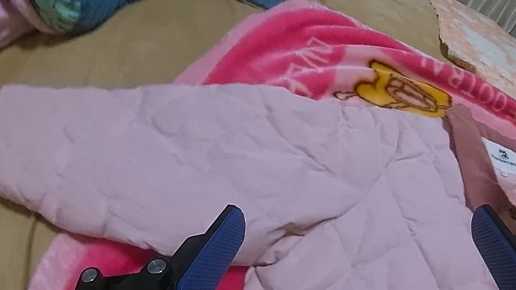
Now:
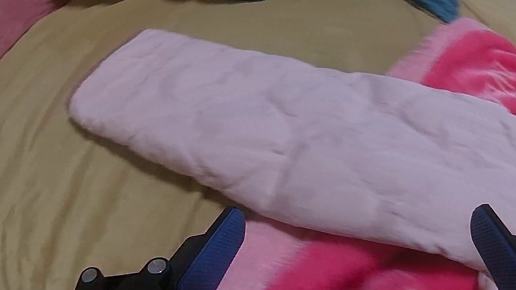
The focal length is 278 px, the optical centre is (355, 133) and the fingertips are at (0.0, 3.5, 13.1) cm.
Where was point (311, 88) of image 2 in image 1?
[95, 113]
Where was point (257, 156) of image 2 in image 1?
[47, 181]
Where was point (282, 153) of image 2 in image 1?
[60, 175]
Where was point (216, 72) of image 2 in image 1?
[39, 115]
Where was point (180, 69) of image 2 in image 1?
[18, 118]
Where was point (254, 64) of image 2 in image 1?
[64, 101]
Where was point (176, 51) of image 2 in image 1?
[18, 102]
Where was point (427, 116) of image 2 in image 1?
[175, 117]
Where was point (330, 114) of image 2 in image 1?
[95, 134]
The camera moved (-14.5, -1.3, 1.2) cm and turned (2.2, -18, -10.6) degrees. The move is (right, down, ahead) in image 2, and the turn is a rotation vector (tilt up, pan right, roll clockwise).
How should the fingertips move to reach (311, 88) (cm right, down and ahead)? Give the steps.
Same point in image 1: (95, 113)
Lens distortion: too large to triangulate
Depth by eye ~ 23.5 cm
Right of the camera = (x - centre x) * depth / focal length = (311 - 355) * 23.5 / 278 = -3.7 cm
Down from the camera = (y - centre y) * depth / focal length = (88 - 133) * 23.5 / 278 = -3.8 cm
From the fingertips = (right, down, depth) - fingertips = (-3.7, -3.8, 23.5) - (0.0, 3.5, 13.1) = (-3.7, -7.3, 10.4) cm
Between the fingers? no
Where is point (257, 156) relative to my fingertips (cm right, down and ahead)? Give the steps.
Same point in image 1: (47, 181)
Lens distortion: too large to triangulate
Depth by eye ~ 17.5 cm
Right of the camera ~ -6.5 cm
Down from the camera ~ 1.6 cm
From the fingertips = (right, down, depth) - fingertips = (-6.5, 1.6, 17.5) - (0.0, 3.5, 13.1) = (-6.5, -1.9, 4.4) cm
Between the fingers? no
